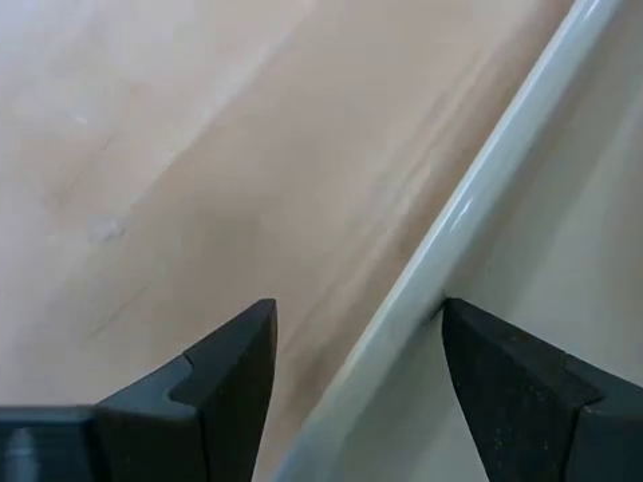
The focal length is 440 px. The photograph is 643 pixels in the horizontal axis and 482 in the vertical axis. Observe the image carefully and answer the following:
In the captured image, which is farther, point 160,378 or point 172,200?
point 172,200

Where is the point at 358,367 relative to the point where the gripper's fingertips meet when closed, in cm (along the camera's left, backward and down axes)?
(0.2, -0.3, 1.3)

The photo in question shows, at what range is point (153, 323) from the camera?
4.53 inches

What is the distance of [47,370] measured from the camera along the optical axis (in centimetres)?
11.1

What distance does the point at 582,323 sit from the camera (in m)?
0.12

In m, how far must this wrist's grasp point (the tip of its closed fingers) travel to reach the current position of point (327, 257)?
0.02

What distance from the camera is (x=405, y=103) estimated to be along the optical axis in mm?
130

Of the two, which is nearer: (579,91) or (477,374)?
(477,374)

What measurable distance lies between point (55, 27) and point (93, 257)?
0.07m

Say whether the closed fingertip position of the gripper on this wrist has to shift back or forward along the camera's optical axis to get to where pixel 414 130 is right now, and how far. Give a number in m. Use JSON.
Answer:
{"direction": "forward", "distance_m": 0.020}

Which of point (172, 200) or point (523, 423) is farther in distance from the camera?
point (172, 200)

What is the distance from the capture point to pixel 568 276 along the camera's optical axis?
0.414 ft

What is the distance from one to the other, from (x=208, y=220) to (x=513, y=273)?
0.289 ft

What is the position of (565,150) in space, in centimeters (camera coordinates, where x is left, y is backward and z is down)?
(-7.4, -13.1, -2.8)

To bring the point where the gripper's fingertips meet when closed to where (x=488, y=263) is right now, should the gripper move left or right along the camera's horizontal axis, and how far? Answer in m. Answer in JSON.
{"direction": "right", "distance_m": 0.037}

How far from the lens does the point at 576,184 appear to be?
13.0 centimetres

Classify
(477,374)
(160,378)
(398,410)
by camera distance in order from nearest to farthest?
(160,378), (477,374), (398,410)

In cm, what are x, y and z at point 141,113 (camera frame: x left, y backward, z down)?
(5.0, -12.1, -3.6)

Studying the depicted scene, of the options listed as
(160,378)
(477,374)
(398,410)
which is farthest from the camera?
(398,410)

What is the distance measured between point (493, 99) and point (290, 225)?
7.5 centimetres

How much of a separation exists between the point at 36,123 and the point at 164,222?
0.04 metres

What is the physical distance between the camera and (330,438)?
0.11 m

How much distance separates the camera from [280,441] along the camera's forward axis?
0.376ft

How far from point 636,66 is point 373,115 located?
0.09m

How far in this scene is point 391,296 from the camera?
0.12 metres

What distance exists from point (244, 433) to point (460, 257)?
74 mm

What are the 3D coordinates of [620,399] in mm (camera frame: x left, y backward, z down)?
(-42, -59, 22)
